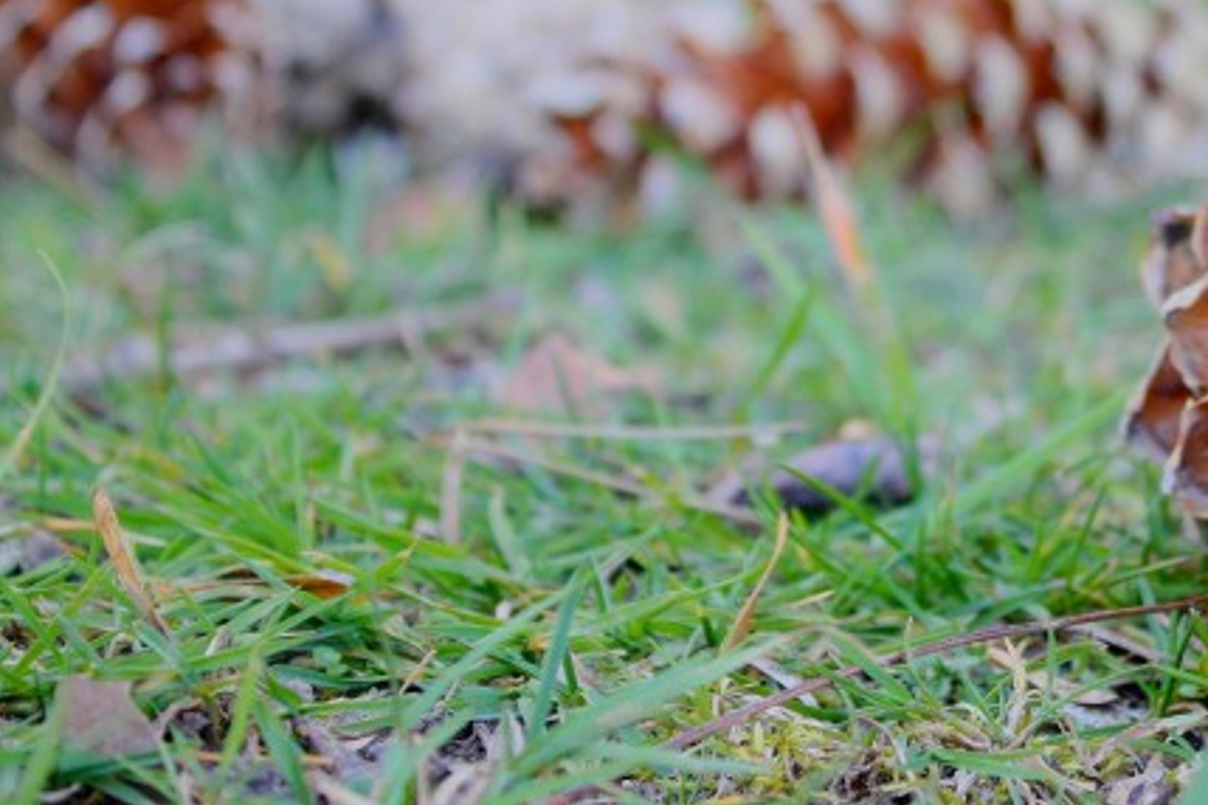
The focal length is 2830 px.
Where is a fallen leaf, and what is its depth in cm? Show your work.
Pixel: (837, 474)
Opposite edges: (739, 493), (905, 463)
Apparent size = sqrt((905 - 739)^2 + (493 - 463)^2) = 169 px
Physical size ≈ 2.7 cm
Distance from the camera = focal length * physical size / apparent size = 2830 * 2.7 / 169 = 45.2 cm
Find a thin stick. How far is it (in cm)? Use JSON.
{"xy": [927, 654], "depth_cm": 38.6}
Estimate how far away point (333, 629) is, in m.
0.38
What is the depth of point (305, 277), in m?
0.56
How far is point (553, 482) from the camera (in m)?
0.45
